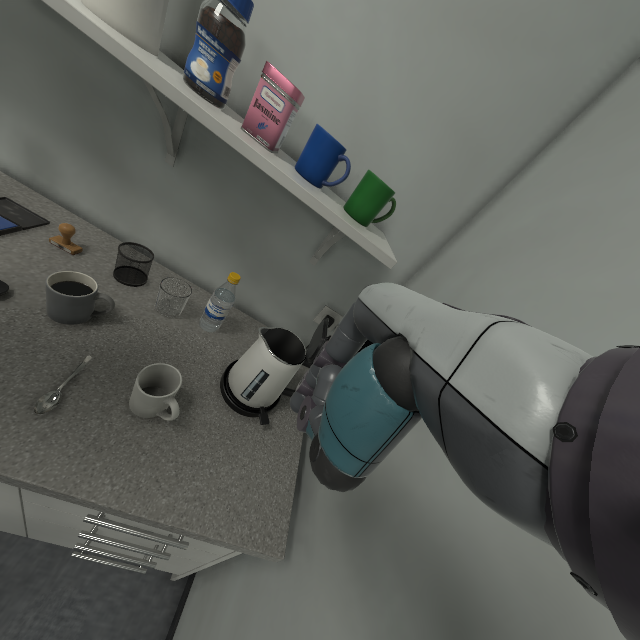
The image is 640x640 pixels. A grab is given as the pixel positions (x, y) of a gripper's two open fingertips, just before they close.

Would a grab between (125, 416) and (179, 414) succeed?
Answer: No

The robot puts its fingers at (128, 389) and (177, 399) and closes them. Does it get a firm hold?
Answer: Yes

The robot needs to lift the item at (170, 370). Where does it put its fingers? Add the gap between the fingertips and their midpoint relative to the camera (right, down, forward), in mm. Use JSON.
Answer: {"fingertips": [[128, 395], [180, 392]], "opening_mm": 90, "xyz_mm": [-336, 152, 499]}

